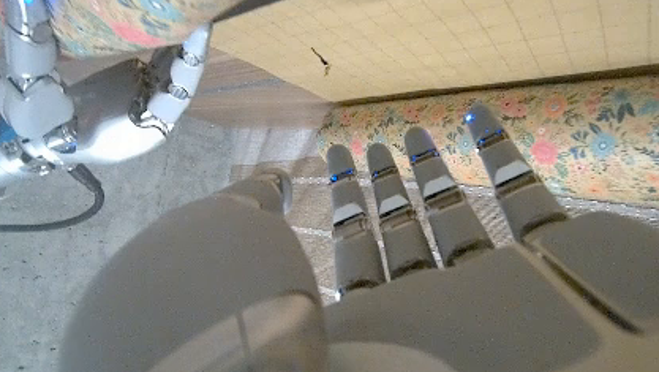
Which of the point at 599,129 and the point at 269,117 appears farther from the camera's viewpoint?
the point at 269,117

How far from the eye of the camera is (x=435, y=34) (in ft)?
0.98

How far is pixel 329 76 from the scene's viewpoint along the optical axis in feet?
1.51

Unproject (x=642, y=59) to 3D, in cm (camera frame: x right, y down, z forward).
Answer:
(24.8, -9.2, 26.4)

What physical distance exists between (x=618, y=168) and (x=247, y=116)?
74.3 centimetres

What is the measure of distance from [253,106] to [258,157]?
279 mm

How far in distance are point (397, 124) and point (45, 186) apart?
81.4 centimetres

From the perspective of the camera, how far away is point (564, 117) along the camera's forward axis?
0.32 metres

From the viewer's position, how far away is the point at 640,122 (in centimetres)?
27.7

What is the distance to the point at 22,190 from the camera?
0.80m

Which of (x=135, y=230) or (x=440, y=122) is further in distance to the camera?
(x=135, y=230)

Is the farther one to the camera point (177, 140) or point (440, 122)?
point (177, 140)

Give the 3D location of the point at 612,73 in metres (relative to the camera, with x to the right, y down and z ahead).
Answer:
(0.249, -0.091, 0.295)

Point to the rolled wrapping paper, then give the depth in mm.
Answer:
[593,141], 304 mm

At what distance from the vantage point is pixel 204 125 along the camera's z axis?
1067 millimetres

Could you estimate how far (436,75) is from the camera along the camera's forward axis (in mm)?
380

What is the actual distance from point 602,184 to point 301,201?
0.63 meters

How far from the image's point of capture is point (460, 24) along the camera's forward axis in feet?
0.90
